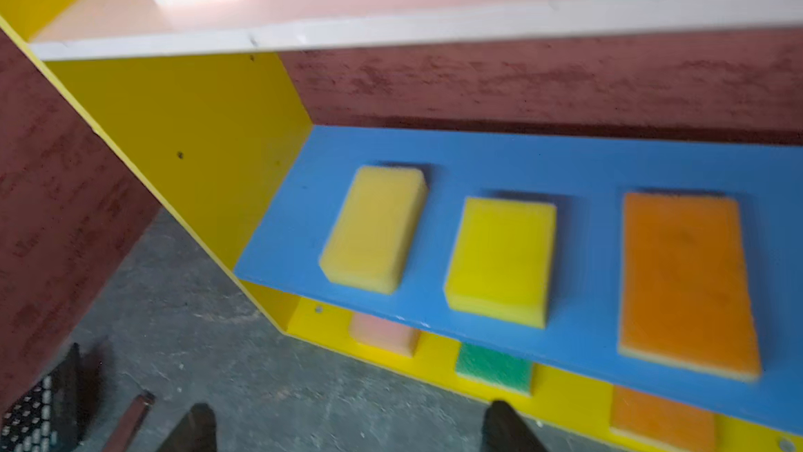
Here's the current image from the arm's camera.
Operator: If you cropped inward from the right edge of this photo, which would be cut off first, the yellow sponge at (365, 252) or the orange sponge at (688, 321)?
Robot: The orange sponge.
Operator: Listing them right to left as the camera sees them, which should I name first, the yellow sponge at (365, 252) or the orange sponge at (688, 321)?
Robot: The orange sponge.
